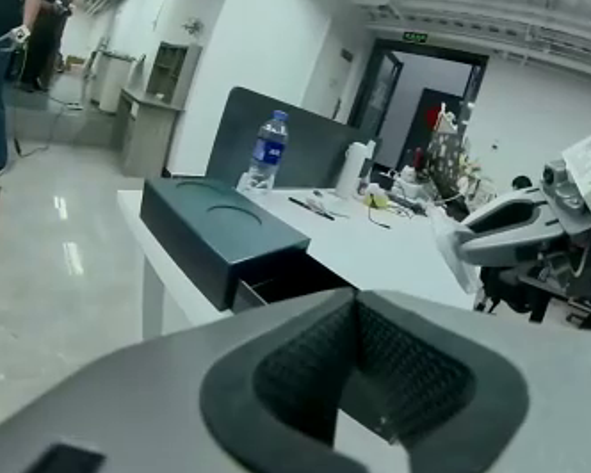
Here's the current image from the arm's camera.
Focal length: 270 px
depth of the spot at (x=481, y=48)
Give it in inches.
98.0
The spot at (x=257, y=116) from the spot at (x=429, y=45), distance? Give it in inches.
159.4
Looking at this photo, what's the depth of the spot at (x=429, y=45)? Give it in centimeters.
297.1
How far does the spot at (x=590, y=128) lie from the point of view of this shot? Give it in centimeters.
185.0
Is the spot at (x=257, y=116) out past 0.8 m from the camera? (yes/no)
no
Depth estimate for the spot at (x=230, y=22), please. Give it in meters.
2.065
